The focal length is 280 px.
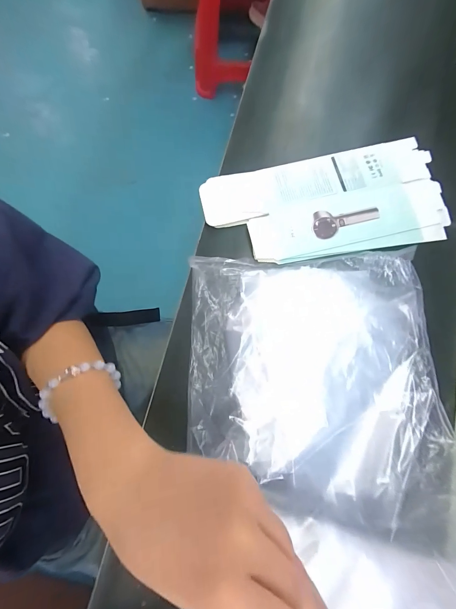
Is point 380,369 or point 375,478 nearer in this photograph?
point 375,478

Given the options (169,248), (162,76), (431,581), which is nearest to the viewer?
(431,581)

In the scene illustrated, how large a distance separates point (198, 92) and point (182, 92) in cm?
12.6

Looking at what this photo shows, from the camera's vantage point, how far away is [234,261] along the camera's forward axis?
1.044 ft

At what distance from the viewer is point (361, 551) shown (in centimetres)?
23.0

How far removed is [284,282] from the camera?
1.002ft

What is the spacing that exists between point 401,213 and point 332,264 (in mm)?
101

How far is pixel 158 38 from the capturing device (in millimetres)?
1201

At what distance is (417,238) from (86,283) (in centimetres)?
37.3

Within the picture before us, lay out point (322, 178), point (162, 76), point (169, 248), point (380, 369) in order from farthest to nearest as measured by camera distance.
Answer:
1. point (169, 248)
2. point (162, 76)
3. point (322, 178)
4. point (380, 369)

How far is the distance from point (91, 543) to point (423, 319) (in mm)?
534

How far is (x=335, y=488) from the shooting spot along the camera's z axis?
0.837 feet

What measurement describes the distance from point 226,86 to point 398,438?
4.266ft

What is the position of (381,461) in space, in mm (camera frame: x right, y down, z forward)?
(144, 148, 256)

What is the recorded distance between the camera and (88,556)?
401 mm

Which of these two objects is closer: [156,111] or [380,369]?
[380,369]

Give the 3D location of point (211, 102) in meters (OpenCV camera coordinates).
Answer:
(-0.069, -0.842, 1.193)

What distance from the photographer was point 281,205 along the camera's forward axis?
329 mm

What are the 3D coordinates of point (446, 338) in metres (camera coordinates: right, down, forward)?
(0.242, 0.039, 0.304)

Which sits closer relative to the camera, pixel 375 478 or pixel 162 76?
pixel 375 478

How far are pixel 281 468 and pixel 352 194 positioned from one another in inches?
12.01

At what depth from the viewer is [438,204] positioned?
1.061 ft

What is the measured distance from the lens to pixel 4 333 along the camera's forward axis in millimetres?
222
